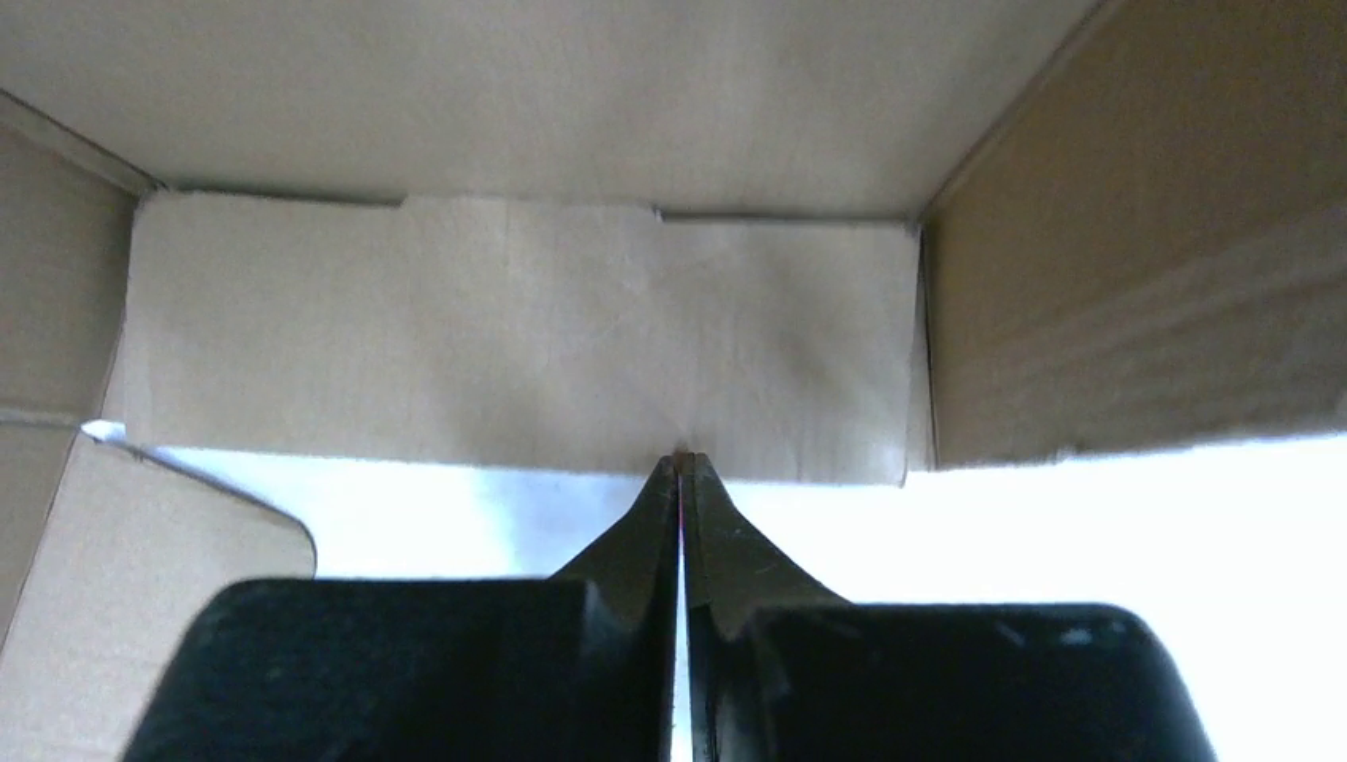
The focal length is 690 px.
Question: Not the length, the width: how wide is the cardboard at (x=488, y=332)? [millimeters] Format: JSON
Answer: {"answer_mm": 58}

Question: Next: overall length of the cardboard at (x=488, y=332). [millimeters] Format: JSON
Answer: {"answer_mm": 178}

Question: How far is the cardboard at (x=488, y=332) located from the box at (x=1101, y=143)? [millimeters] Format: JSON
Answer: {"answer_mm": 120}

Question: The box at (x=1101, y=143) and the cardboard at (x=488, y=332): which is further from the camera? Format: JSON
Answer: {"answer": "cardboard"}

